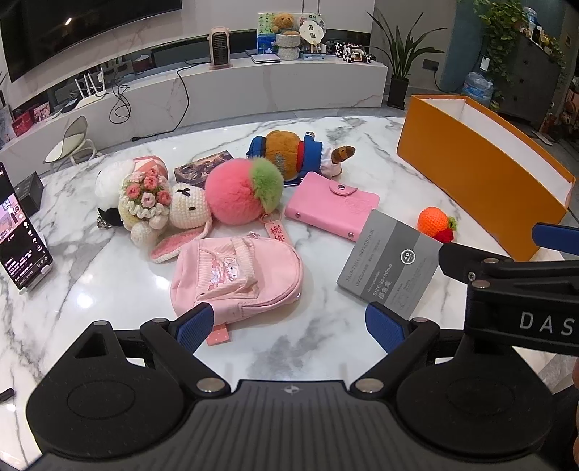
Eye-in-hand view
How about the pink mini backpack at pixel x=235, y=279, does it exceed 5.9 cm across? Answer in JSON. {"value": true}
Depth reading at the crochet bunny at pixel x=159, y=207, in centimeters? Answer in JSON. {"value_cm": 26.3}
Could you check which is nearer to the camera, the pink-green pompom at pixel x=242, y=188 or the brown plush bear at pixel x=293, y=152? Answer in JSON. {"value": "pink-green pompom"}
Give me the range from the camera to the pink mini backpack at pixel x=235, y=279. Answer in centimeters. Answer in JSON. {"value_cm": 23.2}
distance camera the orange box at pixel x=481, y=174
Answer in centimeters. Answer in JSON. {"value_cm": 30.4}
